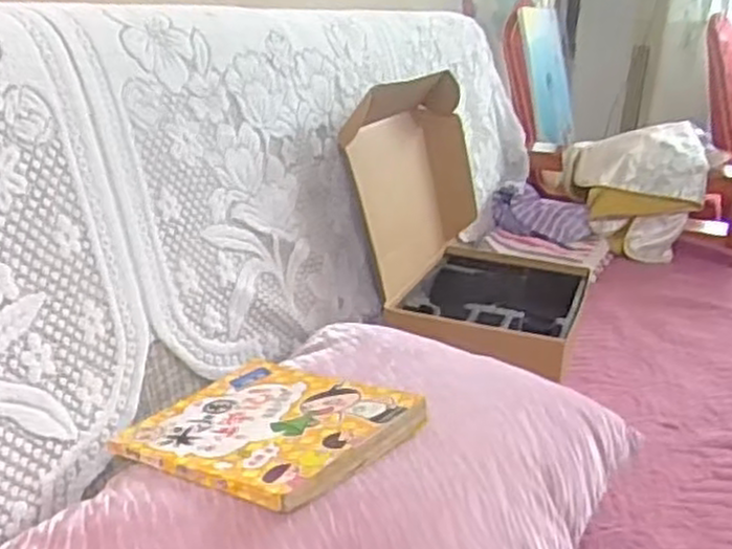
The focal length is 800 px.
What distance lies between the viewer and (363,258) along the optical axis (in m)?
1.156

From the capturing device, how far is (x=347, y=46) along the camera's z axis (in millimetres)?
1214

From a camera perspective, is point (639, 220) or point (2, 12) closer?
point (2, 12)

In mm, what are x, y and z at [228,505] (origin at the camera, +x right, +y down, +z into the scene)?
(-97, 162, 556)

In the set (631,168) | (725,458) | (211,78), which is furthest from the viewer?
(631,168)

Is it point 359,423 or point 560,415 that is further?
point 560,415

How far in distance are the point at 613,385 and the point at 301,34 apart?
656 mm

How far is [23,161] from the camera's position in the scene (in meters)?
0.628

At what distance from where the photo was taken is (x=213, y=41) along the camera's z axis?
915 millimetres

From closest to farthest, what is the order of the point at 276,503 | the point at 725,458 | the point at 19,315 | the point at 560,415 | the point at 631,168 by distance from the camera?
the point at 276,503, the point at 19,315, the point at 560,415, the point at 725,458, the point at 631,168

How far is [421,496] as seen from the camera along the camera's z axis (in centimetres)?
58.4

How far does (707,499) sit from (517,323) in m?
0.389

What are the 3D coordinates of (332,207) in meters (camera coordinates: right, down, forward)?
(-0.047, -0.092, 1.106)

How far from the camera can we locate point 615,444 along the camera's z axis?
31.98 inches

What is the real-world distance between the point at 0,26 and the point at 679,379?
1030 millimetres

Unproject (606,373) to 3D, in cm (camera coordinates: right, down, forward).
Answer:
(35.6, 14.7, 120.2)

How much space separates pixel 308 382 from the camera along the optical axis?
0.737 m

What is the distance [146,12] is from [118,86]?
13.8 centimetres

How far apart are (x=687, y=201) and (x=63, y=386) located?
1467 millimetres

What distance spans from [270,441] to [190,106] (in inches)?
15.24

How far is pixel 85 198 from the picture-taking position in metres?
0.685

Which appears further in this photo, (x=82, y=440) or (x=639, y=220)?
(x=639, y=220)

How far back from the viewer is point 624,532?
82.2cm
